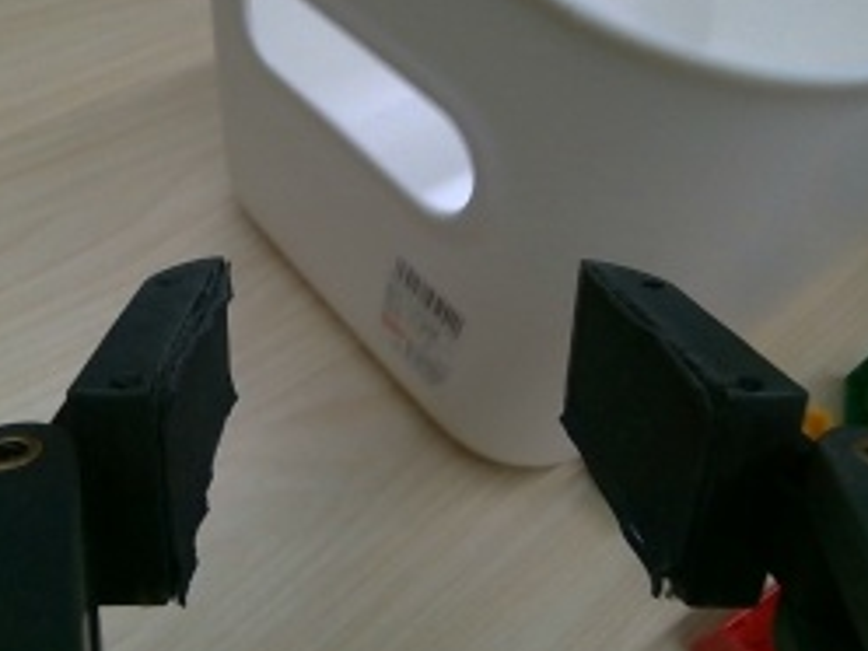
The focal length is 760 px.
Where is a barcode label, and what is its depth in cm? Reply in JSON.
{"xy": [418, 313], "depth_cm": 19.7}
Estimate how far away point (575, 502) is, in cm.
22.2
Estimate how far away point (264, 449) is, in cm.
22.5
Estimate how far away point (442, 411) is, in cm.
21.5
